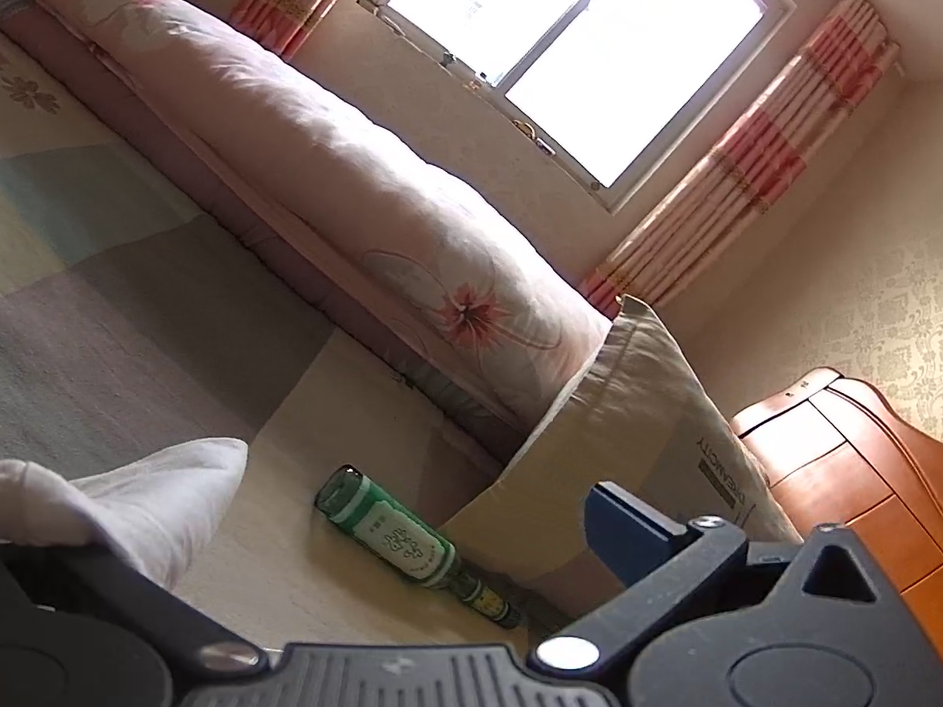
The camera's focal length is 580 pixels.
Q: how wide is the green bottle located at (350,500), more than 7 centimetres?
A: No
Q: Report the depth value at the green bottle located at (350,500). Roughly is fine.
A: 0.48 metres
